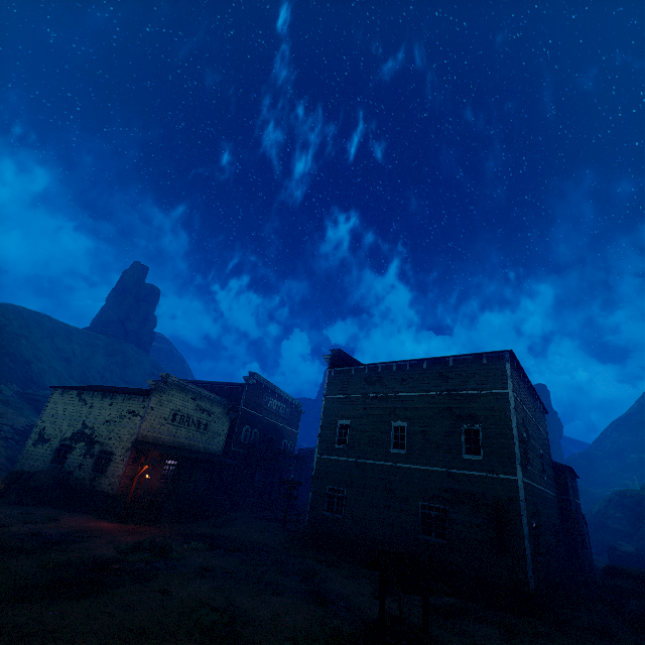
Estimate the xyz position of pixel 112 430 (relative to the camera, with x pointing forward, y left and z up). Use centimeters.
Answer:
(2211, 1441, -743)

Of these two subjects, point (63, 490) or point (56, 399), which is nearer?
point (63, 490)

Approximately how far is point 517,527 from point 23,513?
926 inches

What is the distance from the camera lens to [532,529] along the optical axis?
14.6 m

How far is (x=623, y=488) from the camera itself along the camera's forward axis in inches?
3046

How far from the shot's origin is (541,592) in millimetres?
14477

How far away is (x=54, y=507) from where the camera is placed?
18.8m

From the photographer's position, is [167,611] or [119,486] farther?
[119,486]

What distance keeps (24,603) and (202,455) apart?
18203 millimetres

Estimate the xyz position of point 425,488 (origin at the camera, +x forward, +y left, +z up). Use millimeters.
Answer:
(16766, -5370, -8619)

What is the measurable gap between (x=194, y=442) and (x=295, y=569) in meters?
15.4

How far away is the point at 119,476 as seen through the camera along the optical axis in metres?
20.3

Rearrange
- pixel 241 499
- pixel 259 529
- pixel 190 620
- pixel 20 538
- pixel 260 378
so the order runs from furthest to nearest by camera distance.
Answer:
1. pixel 260 378
2. pixel 241 499
3. pixel 259 529
4. pixel 20 538
5. pixel 190 620

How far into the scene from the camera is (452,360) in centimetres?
1866

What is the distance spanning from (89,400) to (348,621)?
23294mm

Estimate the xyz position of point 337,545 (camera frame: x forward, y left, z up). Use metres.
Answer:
(18.42, -0.83, -12.75)

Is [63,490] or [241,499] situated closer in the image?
[63,490]

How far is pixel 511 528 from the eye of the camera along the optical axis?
14.0 metres

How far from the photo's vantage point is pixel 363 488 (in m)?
18.8

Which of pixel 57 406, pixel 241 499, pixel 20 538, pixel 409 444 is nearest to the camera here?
pixel 20 538

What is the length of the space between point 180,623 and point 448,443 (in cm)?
1362

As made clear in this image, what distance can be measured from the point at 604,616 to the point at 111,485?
26694mm

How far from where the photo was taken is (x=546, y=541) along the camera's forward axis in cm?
1709
